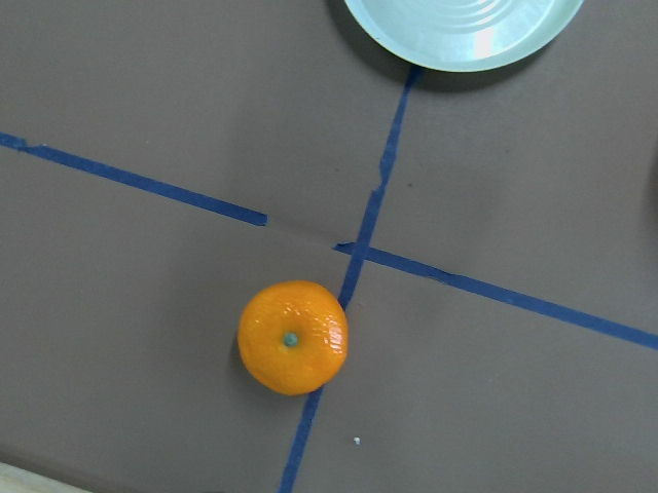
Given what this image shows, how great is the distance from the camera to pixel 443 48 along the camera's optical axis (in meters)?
0.346

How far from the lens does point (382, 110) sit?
353mm

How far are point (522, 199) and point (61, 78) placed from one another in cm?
36.0

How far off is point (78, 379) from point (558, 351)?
1.160ft

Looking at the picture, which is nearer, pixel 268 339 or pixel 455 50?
pixel 268 339

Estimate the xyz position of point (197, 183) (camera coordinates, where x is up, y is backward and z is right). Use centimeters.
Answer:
(4.6, -35.5, -9.8)

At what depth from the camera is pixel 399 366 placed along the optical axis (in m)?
0.346

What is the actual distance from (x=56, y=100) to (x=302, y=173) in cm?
19.8

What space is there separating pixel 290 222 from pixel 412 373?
0.467 feet

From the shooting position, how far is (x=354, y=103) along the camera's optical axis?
1.161 ft

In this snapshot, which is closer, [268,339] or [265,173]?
[268,339]

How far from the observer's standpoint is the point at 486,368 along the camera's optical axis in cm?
34.4

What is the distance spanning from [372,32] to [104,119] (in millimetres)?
211

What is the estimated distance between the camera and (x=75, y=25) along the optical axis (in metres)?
0.364

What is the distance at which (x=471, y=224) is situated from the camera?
0.348 metres

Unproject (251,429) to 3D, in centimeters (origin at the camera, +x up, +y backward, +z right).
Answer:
(-13.6, -34.8, -5.7)

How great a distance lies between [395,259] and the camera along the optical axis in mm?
349

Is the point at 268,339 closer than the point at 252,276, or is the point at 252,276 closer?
the point at 268,339

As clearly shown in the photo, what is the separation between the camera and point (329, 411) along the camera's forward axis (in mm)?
347

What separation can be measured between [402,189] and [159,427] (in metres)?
0.251

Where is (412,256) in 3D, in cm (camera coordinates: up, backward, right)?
(-0.8, -34.9, 6.1)
